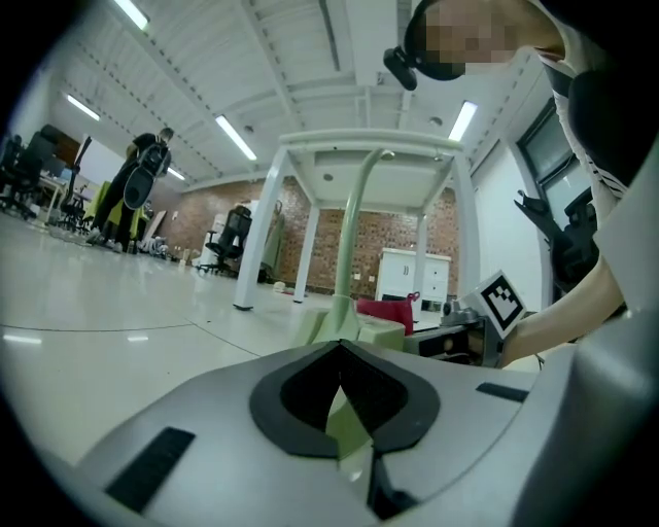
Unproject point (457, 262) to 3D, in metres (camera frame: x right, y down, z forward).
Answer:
(2.188, -0.027, 2.384)

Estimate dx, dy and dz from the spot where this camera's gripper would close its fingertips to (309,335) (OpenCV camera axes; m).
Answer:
(-0.034, 0.018, 0.037)

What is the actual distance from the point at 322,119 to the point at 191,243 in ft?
14.87

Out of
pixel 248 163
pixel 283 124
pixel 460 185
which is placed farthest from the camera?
pixel 248 163

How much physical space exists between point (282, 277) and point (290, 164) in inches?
94.52

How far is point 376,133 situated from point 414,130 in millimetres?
2642

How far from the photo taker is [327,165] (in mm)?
602

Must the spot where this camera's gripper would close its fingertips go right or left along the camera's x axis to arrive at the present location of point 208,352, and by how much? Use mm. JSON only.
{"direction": "left", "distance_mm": 208}

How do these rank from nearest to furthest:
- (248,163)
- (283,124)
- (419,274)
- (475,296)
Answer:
(475,296) → (419,274) → (283,124) → (248,163)

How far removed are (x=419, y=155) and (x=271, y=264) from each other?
238.0cm

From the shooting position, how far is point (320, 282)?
2.69 meters

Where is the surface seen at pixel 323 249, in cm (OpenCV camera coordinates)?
(-21.4, -27.0, 280.2)

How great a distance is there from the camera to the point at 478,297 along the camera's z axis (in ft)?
0.47

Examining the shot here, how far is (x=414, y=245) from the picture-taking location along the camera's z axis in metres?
2.57

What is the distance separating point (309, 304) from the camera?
1033 millimetres

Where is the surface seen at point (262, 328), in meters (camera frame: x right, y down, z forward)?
(-0.192, 0.169, 0.369)

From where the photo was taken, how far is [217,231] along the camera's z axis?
305.4cm

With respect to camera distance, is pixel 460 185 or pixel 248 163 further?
pixel 248 163

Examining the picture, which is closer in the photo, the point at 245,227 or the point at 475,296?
the point at 475,296

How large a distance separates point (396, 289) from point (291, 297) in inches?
57.12

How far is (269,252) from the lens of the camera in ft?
7.79

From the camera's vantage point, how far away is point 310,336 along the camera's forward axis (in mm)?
147

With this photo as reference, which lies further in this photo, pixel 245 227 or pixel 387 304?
pixel 245 227

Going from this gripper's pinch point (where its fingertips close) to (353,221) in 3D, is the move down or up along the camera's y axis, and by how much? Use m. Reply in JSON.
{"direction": "up", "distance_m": 0.096}

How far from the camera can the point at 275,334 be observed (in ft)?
1.17

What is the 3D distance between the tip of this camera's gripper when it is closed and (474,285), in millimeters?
476

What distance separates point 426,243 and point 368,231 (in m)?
1.08
